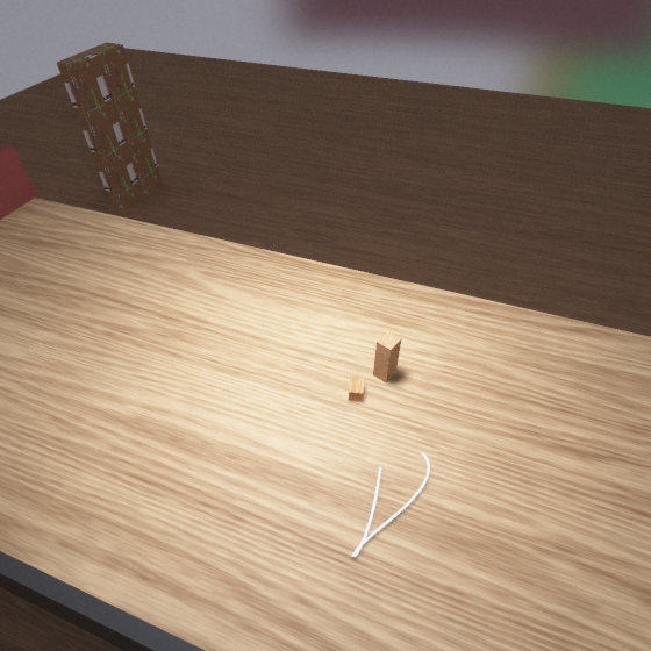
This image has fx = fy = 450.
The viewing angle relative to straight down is 44 deg.
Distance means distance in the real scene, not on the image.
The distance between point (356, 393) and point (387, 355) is 9.5 cm.
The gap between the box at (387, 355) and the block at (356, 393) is 3.4 cm.
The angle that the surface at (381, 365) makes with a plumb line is 1 deg.
